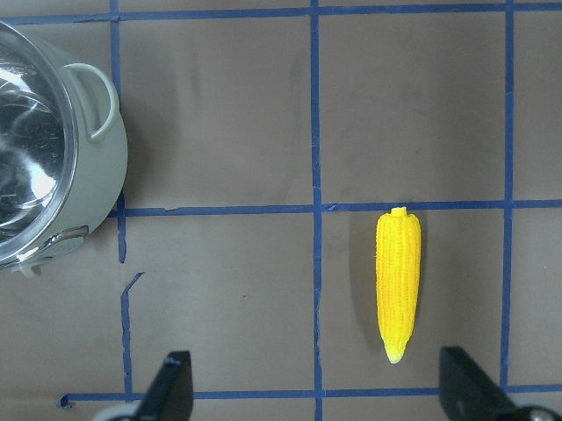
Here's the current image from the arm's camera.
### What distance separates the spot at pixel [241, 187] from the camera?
About 50.1 cm.

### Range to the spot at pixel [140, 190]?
About 50.2 cm.

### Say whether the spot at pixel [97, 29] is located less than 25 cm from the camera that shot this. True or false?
False.

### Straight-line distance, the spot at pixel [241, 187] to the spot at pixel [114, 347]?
About 26.1 cm.

